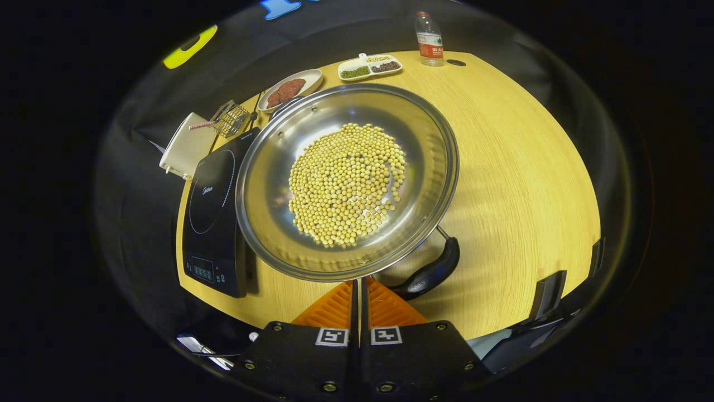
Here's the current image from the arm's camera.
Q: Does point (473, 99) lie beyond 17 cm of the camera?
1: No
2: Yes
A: 2
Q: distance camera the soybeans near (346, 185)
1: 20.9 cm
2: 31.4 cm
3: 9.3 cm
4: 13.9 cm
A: 1
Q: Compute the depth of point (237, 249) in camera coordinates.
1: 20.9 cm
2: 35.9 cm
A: 1
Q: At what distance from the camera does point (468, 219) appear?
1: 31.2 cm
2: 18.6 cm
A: 2
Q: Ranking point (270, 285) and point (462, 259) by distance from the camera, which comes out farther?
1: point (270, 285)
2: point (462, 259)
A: 1
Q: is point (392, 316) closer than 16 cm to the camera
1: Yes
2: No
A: 1
